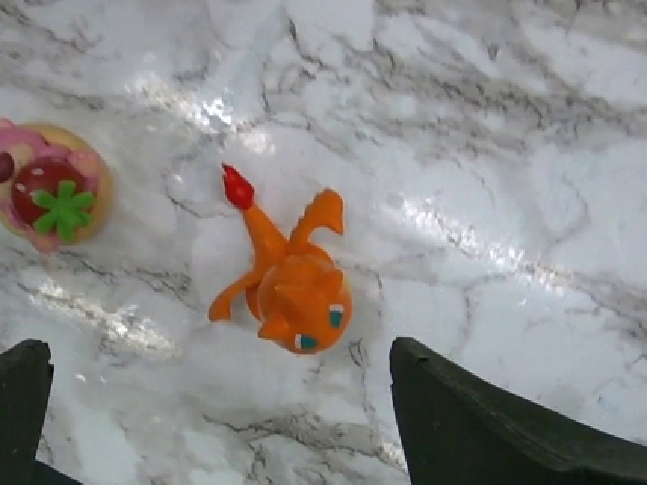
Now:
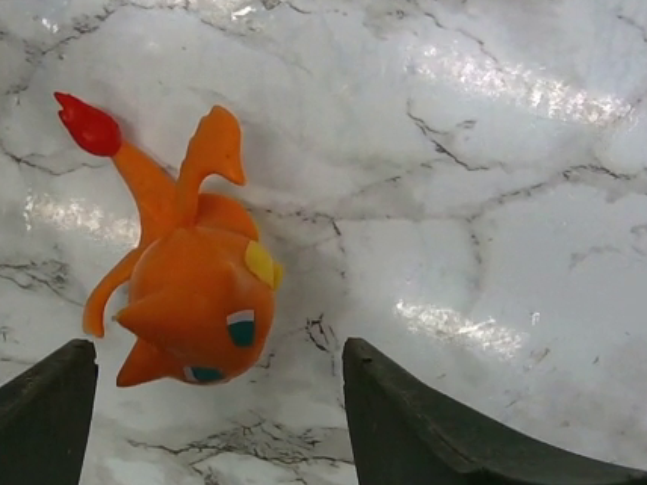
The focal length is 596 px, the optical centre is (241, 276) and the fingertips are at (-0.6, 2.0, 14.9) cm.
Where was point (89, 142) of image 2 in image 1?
[239, 197]
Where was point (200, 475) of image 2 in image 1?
[252, 450]
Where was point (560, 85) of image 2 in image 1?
[527, 214]
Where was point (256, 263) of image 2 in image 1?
[342, 283]
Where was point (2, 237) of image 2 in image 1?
[149, 252]
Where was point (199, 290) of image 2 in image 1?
[318, 284]
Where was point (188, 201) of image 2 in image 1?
[299, 243]
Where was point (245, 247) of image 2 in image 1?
[337, 272]
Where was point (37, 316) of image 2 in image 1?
[158, 311]
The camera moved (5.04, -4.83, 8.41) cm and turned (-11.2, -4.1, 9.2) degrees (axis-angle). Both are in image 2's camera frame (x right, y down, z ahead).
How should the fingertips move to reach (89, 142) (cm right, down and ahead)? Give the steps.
Match in image 1: (239, 197)
Lens distortion: small
With the camera's turn undone = (239, 197) rotated by (11.2, 4.1, -9.2) degrees = (260, 72)
Disparity in x = 260 - 89 = 171 px
Pixels from centre = 260 - 241 = 19 px
Depth = (focal length · move right - pixels from centre · move ahead) / disparity = (596 · 5.04 - 19 · 8.41) / 171 = (3003.84 - 159.79) / 171 = 2844.05 / 171 = 16.6 cm
Right of the camera = (x - centre x) · depth / focal length = (89 - 241) · 16.6 / 596 = -4.2 cm
Down from the camera = (y - centre y) · depth / focal length = (142 - 276) · 16.6 / 596 = -3.7 cm
Offset = (right, down, depth) - fingertips = (-4.2, -3.7, 16.6) - (-0.6, 2.0, 14.9) = (-3.6, -5.7, 1.7) cm
Would the fingertips close on that exact spot? no
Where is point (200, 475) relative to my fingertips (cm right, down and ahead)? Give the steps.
Match in image 1: (252, 450)
Lens distortion: small
With the camera's turn undone = (252, 450) rotated by (11.2, 4.1, -9.2) degrees = (311, 323)
Disparity in y = 323 - 475 = -152 px
Pixels from centre = 323 - 276 = 47 px
Depth = (focal length · move down - pixels from centre · move ahead) / disparity = (596 · (-4.83) - 47 · 8.41) / (-152) = (-2878.68 - 395.27) / (-152) = -3273.95 / (-152) = 21.5 cm
Right of the camera = (x - centre x) · depth / focal length = (200 - 241) · 21.5 / 596 = -1.5 cm
Down from the camera = (y - centre y) · depth / focal length = (475 - 276) · 21.5 / 596 = 7.2 cm
Offset = (right, down, depth) - fingertips = (-1.5, 7.2, 21.5) - (-0.6, 2.0, 14.9) = (-0.9, 5.2, 6.6) cm
Would the fingertips close on that exact spot? no
